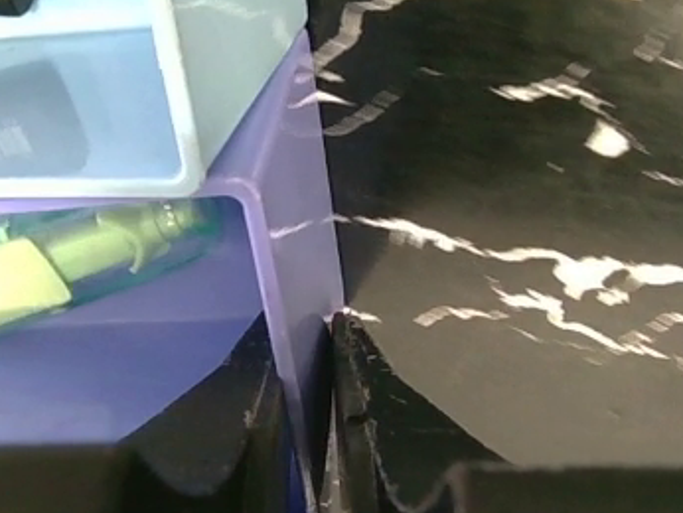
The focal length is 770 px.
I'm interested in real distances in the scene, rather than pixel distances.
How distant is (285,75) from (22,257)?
0.07 metres

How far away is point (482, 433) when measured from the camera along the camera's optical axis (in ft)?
0.64

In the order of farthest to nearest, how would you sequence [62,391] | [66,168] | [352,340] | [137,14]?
[62,391] > [137,14] > [352,340] > [66,168]

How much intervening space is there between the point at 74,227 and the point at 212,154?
7.1cm

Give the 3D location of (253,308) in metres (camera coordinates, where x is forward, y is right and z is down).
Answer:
(0.179, -0.020, 0.012)

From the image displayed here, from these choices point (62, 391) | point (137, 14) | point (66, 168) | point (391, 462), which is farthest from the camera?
point (62, 391)

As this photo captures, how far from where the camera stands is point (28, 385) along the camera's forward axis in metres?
0.17

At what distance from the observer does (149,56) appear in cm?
13.7

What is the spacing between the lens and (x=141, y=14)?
14.8cm

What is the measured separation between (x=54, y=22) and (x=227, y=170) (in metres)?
0.08

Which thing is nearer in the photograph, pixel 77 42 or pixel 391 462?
pixel 391 462

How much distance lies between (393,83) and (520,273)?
0.05 metres

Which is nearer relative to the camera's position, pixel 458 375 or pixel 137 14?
pixel 137 14

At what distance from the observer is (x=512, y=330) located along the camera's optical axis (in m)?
0.18

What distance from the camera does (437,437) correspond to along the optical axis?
8.8 cm

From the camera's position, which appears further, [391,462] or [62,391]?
[62,391]

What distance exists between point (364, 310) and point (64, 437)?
7.2 cm

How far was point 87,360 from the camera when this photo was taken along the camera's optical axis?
17.6 centimetres

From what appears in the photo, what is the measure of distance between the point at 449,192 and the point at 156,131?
0.237 feet

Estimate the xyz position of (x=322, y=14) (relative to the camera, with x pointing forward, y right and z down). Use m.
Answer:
(0.147, -0.004, -0.047)

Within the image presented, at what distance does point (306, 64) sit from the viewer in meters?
0.14

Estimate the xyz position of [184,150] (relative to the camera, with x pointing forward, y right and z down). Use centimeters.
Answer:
(9.3, -1.9, -1.3)

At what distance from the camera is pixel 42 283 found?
0.528ft
